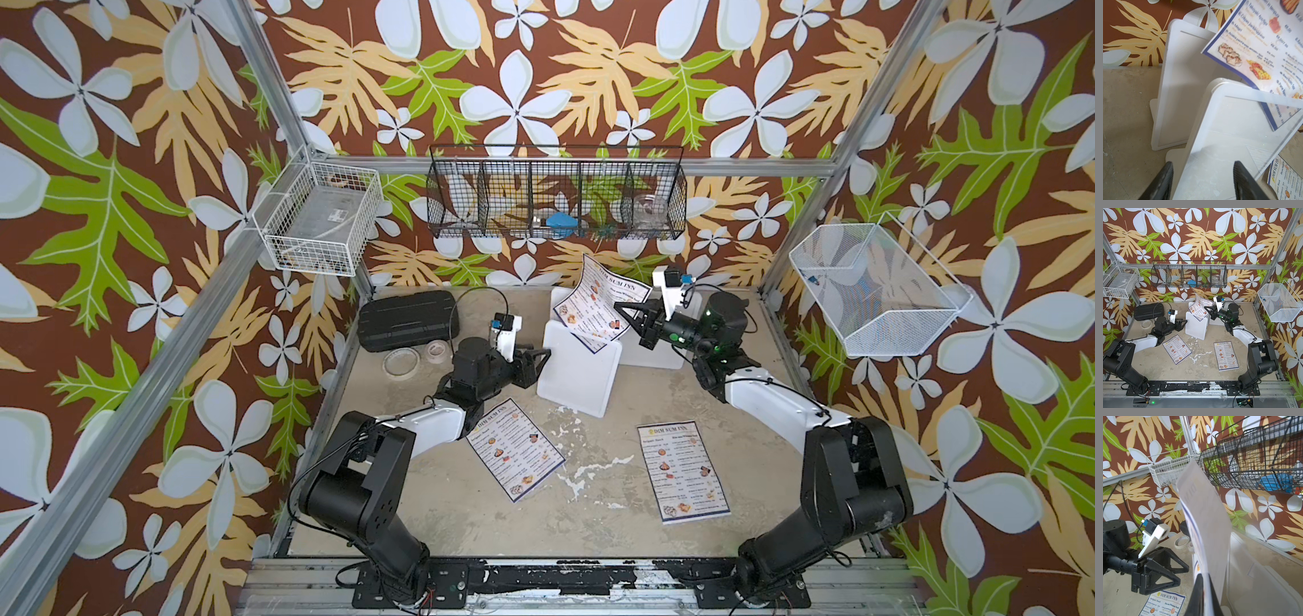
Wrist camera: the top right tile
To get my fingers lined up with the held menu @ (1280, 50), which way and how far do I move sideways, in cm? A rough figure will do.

Should be 9 centimetres to the right.

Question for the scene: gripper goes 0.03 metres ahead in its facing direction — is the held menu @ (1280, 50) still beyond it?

Yes.

